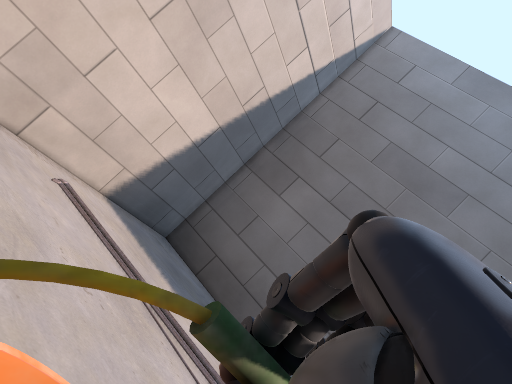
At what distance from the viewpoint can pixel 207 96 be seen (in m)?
2.49

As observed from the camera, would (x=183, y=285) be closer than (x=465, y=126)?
Yes

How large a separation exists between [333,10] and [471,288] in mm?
2949

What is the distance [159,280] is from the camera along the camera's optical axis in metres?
1.98

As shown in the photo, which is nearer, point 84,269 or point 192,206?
point 84,269

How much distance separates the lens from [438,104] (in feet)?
9.51

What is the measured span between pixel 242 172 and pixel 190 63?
1.06 metres

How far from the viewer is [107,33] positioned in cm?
186.4

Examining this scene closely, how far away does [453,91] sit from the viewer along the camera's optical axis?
2908 mm

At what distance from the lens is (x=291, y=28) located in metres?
2.60

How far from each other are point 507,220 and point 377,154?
87.2cm

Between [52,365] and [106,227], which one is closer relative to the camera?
[52,365]

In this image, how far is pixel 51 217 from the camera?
1.43m

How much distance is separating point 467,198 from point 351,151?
0.80 meters

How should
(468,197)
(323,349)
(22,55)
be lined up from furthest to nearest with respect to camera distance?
(468,197), (22,55), (323,349)

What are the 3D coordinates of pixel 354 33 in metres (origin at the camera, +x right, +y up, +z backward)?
(0.714, 1.148, -3.047)

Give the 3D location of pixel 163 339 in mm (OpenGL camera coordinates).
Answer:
(-309, -493, -1407)

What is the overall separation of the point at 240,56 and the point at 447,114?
1464 mm

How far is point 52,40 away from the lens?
1.73 metres

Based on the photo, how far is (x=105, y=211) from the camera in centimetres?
216.9

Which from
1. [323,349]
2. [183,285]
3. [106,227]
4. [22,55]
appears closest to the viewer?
[323,349]

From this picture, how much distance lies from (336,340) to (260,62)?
103.80 inches

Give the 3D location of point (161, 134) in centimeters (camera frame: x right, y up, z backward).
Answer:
(-54.8, 33.4, -244.0)
